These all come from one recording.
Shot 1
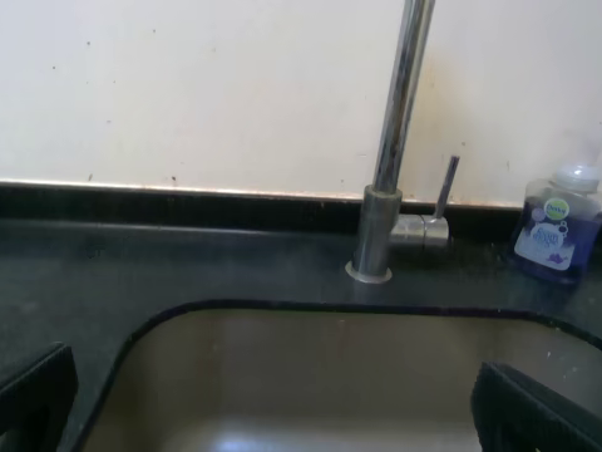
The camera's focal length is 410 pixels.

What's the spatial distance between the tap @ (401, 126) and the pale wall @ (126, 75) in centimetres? 30.3 cm.
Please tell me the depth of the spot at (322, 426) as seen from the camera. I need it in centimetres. 46.0 cm.
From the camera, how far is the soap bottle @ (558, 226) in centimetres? 44.9 cm.
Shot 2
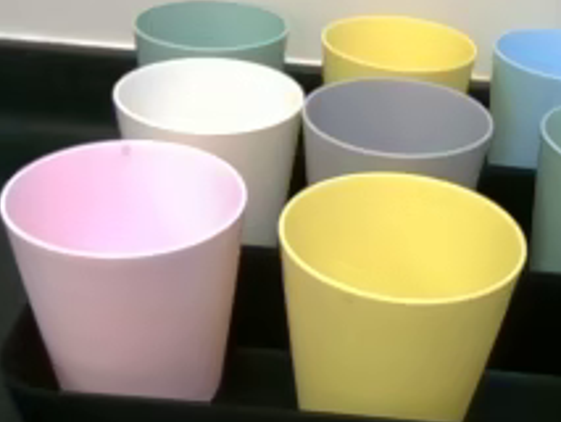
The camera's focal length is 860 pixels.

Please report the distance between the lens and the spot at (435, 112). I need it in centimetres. 36.2 cm.
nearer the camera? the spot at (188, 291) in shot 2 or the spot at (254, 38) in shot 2 The spot at (188, 291) in shot 2.
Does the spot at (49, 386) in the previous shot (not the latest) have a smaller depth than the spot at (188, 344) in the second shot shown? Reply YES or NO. YES.
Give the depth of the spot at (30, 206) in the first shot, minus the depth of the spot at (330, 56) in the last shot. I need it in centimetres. 7.3 cm.
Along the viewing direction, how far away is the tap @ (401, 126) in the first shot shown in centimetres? 37.4 cm.
